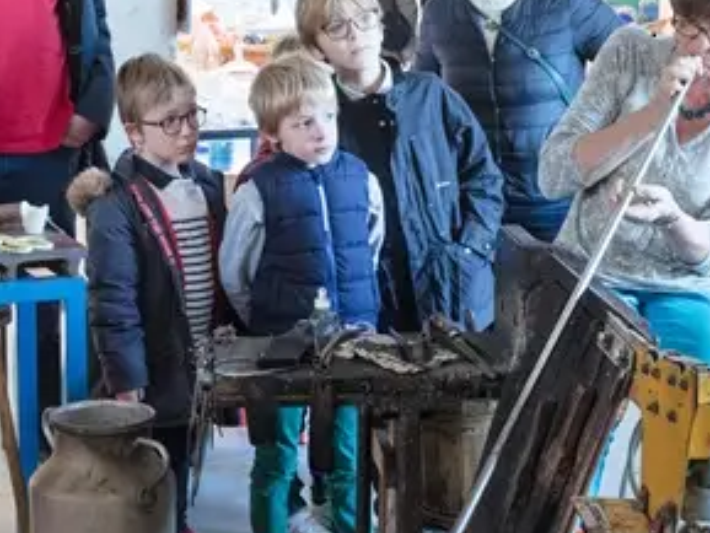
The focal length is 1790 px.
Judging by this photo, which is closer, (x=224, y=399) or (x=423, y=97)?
(x=224, y=399)

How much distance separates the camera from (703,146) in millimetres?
2857

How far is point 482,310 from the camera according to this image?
3613mm

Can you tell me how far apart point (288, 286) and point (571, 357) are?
984 mm

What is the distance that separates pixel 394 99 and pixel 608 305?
3.97 feet

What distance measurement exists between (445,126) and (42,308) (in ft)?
3.10

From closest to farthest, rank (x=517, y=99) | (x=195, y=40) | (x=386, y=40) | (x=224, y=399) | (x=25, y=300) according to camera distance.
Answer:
(x=224, y=399)
(x=25, y=300)
(x=517, y=99)
(x=386, y=40)
(x=195, y=40)

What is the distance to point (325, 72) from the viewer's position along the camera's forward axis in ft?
10.7

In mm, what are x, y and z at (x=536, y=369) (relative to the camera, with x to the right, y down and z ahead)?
(219, 124, 2160)

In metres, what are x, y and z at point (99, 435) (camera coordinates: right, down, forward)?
(-0.41, 0.27, 2.95)

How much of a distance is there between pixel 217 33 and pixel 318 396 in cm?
362

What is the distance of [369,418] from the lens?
294 centimetres

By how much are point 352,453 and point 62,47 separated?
99 centimetres

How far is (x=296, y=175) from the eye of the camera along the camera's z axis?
10.7ft

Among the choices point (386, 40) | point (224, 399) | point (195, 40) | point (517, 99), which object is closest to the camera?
point (224, 399)

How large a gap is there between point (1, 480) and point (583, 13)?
175 cm

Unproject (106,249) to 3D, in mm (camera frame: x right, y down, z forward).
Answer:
(-449, -32, 3284)

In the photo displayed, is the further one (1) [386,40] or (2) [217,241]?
(1) [386,40]

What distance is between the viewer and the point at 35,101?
3.53m

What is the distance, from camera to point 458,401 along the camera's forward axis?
8.82 feet

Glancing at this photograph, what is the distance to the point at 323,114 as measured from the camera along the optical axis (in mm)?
3230

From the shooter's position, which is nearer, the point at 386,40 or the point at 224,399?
the point at 224,399

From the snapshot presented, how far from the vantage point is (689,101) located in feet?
9.49
